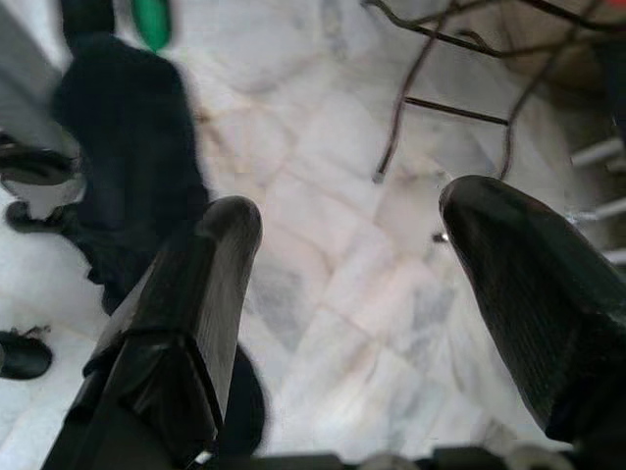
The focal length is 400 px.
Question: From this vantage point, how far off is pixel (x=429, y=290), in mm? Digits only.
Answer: 1058

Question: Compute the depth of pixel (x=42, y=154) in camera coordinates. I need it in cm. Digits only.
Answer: 40.2

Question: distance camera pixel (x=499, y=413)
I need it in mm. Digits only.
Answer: 1043

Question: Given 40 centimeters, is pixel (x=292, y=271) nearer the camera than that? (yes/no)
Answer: No.

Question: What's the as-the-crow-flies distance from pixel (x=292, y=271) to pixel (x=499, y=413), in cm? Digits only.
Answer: 67.7

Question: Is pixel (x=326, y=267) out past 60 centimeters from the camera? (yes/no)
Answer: Yes.

